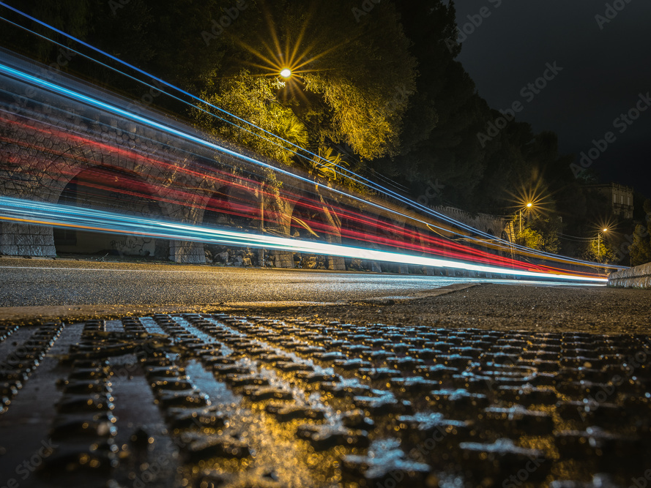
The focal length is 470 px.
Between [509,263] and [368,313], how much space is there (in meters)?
48.3

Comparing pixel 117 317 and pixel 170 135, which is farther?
pixel 170 135

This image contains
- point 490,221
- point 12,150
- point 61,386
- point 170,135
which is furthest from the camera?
point 490,221

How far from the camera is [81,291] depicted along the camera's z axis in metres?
4.58

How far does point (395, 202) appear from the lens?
94.2ft

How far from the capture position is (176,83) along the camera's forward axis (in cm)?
1522

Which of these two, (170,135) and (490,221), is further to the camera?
(490,221)

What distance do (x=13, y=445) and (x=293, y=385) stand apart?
582 millimetres

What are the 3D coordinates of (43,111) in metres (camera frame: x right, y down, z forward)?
(-6.91, -3.25, 11.34)

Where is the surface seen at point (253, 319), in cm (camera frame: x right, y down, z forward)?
(-41, 43, 264)

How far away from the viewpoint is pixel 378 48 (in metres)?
17.9

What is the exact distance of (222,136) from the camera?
51.5 feet

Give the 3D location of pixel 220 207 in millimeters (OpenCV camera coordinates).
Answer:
(-3950, -1380, 17552)

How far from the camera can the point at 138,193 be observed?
1625cm

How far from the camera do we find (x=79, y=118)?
1212 cm

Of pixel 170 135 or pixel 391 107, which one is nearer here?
pixel 170 135

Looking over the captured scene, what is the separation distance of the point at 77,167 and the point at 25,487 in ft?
43.3

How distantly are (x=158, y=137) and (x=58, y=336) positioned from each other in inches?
546

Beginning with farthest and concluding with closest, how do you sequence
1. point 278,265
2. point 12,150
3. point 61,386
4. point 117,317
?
1. point 278,265
2. point 12,150
3. point 117,317
4. point 61,386

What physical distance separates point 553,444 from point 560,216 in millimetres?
69608

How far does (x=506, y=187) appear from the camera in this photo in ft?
144

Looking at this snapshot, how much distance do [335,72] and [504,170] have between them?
97.9ft

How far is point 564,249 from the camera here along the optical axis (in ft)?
212
